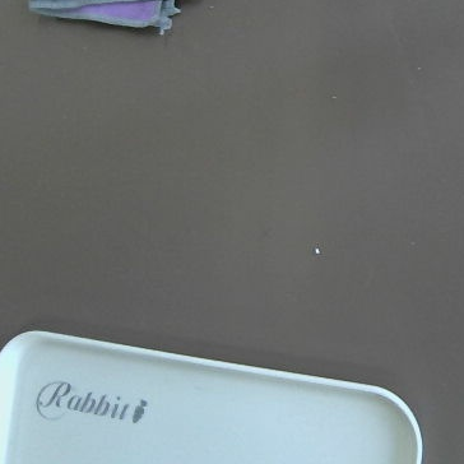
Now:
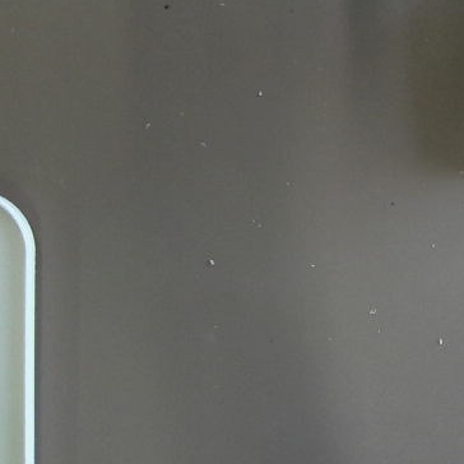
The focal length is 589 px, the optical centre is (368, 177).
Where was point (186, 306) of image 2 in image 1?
out of view
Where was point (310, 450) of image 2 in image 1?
out of view
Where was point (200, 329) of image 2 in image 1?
out of view
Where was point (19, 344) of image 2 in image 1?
out of view
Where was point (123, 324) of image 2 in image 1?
out of view
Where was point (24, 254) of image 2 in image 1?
[409, 450]
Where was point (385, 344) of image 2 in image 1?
out of view
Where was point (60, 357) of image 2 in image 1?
out of view
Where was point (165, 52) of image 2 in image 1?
out of view
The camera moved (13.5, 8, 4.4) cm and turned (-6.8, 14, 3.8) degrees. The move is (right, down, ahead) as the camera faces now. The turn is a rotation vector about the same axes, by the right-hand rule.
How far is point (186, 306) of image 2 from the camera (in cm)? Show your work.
Same point in image 1: out of view, so can't triangulate
Estimated depth ≈ 33.5 cm
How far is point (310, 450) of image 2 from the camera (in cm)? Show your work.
Same point in image 1: out of view, so can't triangulate
Estimated depth ≈ 34.1 cm
